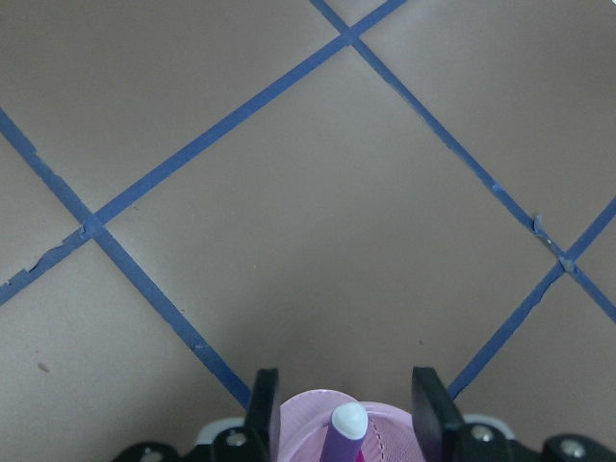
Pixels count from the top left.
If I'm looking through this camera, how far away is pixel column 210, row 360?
28.0 cm

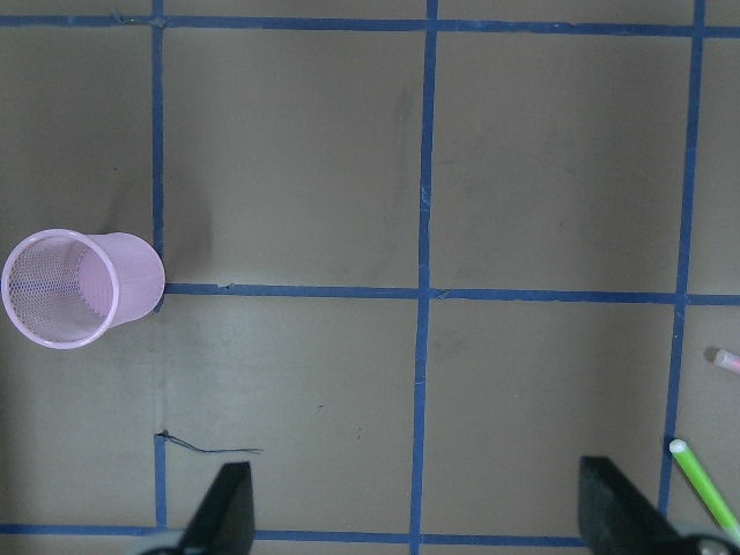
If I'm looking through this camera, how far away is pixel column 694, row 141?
48.3 cm

